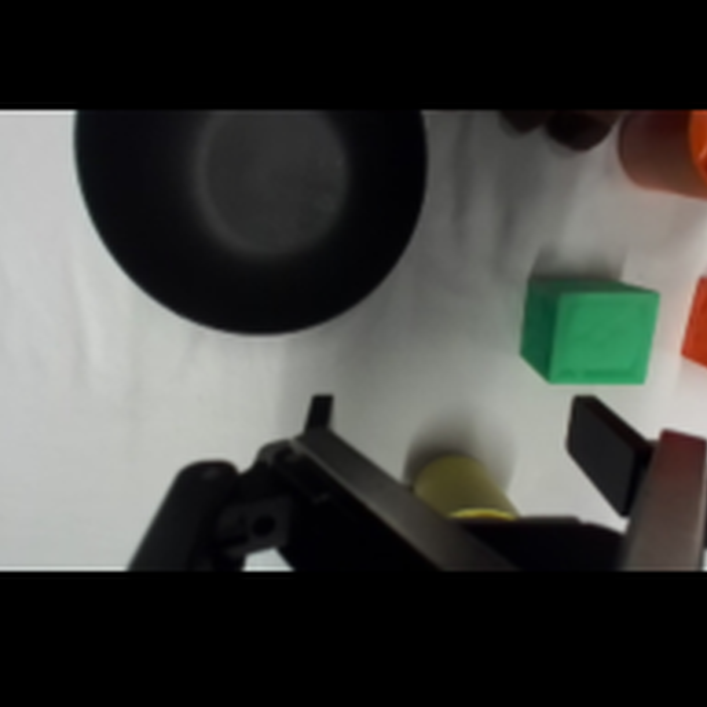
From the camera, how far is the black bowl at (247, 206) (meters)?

approximately 0.286 meters

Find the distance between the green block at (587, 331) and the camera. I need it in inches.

approximately 9.8 inches

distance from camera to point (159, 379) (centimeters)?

approximately 32.5 centimeters

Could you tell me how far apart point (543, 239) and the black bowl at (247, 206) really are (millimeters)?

approximately 195 millimeters

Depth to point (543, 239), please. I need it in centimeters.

approximately 28.7 centimeters

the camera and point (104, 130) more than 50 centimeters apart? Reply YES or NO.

NO

